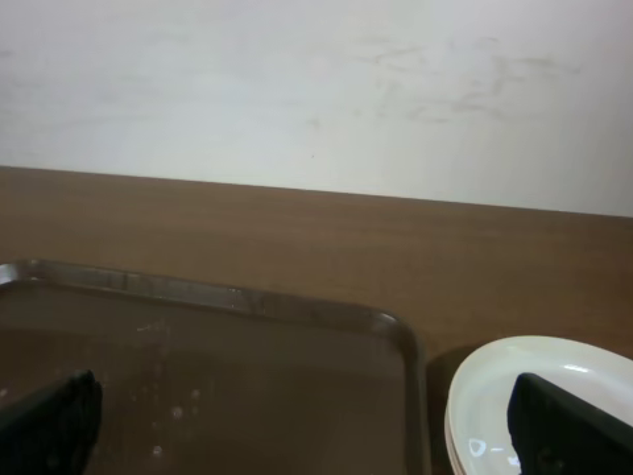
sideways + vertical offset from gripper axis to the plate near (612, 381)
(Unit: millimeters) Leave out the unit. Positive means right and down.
224, 153
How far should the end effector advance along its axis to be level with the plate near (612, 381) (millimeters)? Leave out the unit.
165
